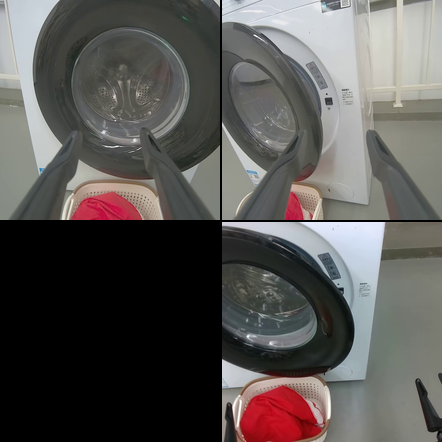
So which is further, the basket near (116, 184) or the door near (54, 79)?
the basket
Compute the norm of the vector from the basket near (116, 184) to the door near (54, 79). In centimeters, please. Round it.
about 39 cm
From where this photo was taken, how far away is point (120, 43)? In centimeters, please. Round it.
about 36 cm
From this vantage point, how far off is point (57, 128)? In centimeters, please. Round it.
about 43 cm
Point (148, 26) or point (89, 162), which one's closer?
point (148, 26)
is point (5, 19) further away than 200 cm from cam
no
